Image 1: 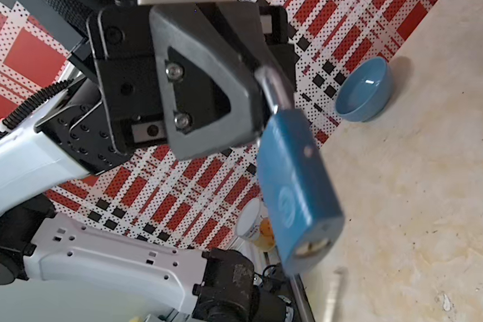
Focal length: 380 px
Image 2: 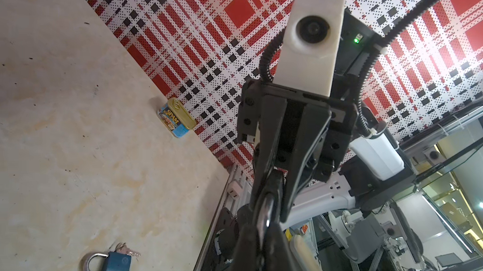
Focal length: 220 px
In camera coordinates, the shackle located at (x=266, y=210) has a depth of 9.9 cm.
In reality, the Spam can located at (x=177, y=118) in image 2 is 9.3 cm wide.
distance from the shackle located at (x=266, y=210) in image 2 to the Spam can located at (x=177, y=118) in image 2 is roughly 55.6 cm
